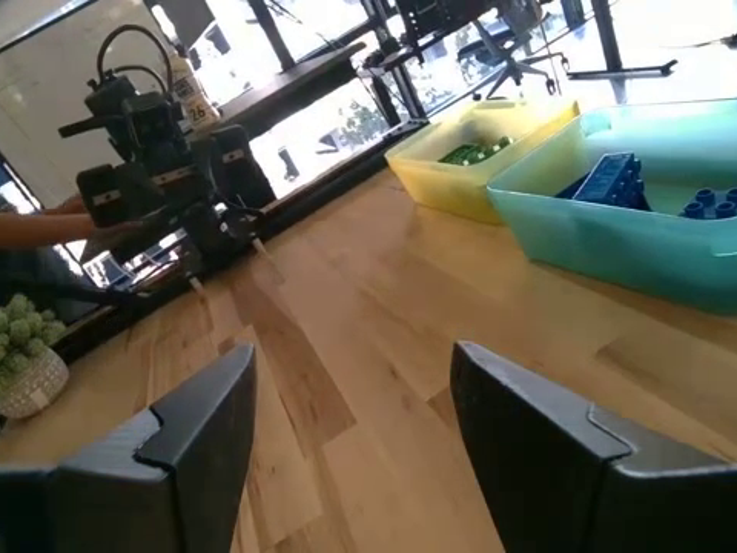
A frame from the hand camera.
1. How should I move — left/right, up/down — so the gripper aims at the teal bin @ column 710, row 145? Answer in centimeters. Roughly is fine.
right: 26 centimeters, then up: 2 centimeters
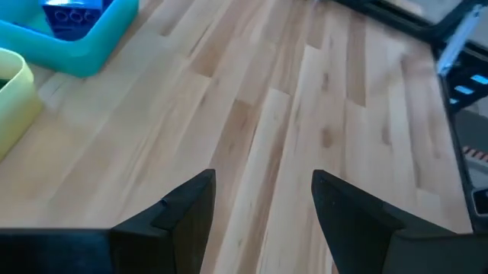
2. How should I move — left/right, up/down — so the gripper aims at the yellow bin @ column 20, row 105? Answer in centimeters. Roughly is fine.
left: 23 centimeters, then up: 0 centimeters
